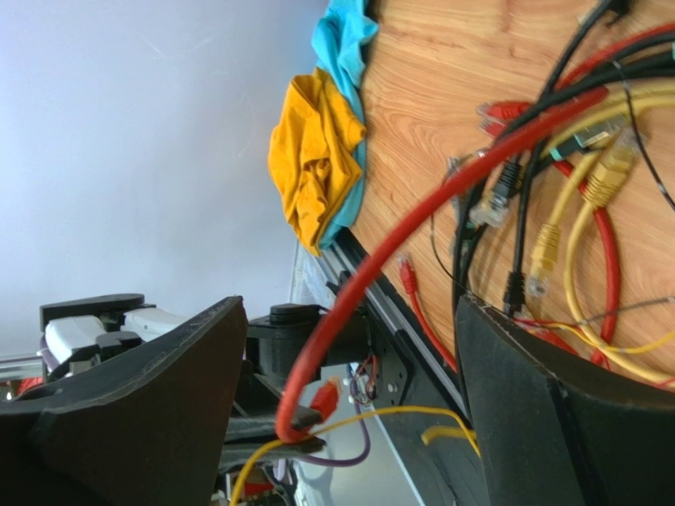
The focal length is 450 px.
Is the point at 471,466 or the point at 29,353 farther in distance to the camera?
the point at 29,353

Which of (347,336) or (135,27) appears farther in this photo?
(135,27)

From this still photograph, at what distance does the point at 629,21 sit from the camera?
23.8 cm

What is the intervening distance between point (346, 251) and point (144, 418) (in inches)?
21.62

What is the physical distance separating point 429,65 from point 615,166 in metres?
0.226

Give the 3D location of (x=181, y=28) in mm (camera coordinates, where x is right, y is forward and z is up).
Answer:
(-203, 592, 293)

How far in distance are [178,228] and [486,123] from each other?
544 mm

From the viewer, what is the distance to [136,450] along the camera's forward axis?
7.7 centimetres

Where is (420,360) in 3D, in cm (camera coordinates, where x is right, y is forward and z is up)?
(8.4, 45.8, -10.9)

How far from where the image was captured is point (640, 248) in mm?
240

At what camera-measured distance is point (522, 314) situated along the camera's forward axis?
0.315m

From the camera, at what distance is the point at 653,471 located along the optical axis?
2.12 inches

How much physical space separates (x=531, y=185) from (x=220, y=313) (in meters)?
0.256

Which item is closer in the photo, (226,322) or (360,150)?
(226,322)

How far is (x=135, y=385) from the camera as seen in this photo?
0.077 m

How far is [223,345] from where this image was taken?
12.4 centimetres

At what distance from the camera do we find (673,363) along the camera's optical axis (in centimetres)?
22.5
